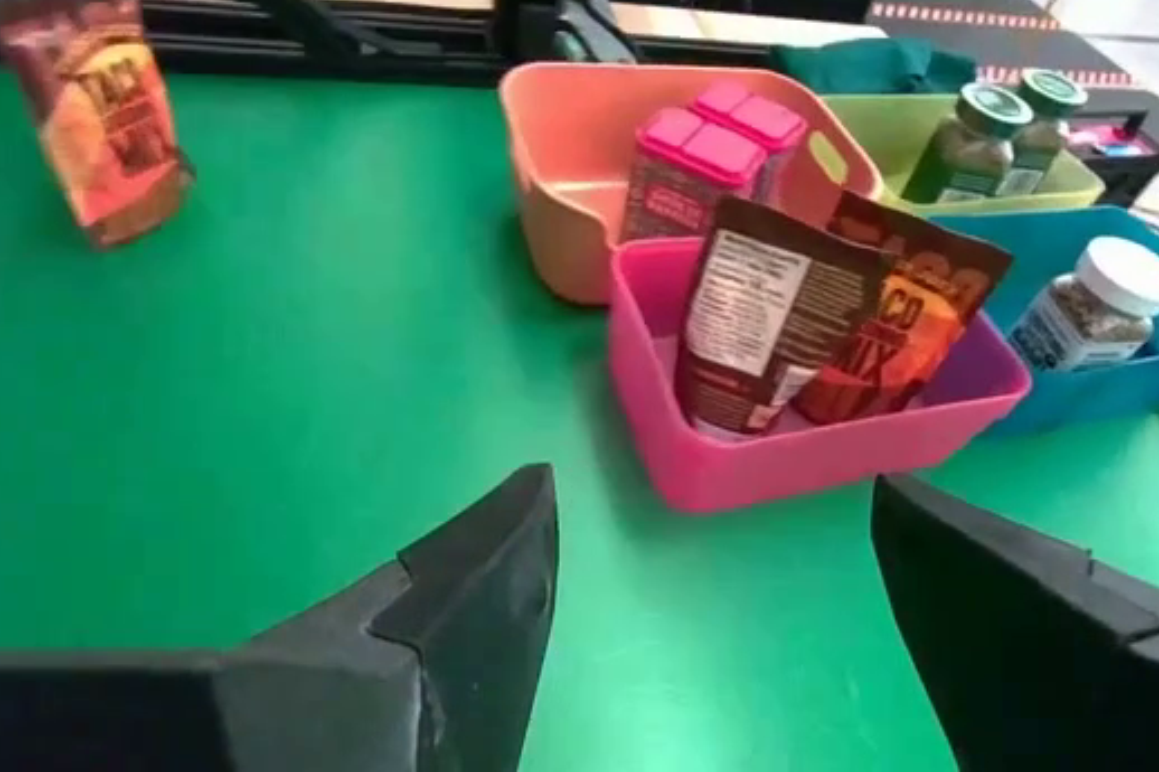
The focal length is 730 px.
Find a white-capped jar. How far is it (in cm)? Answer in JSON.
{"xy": [1084, 327], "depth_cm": 36.1}
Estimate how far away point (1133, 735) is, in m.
0.056
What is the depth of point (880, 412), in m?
0.374
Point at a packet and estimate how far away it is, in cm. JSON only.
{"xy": [786, 278], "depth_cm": 31.3}
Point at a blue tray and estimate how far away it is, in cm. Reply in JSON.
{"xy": [1099, 390], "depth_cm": 39.5}
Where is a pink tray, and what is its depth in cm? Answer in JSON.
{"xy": [712, 477], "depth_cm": 30.5}
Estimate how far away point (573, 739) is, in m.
0.266
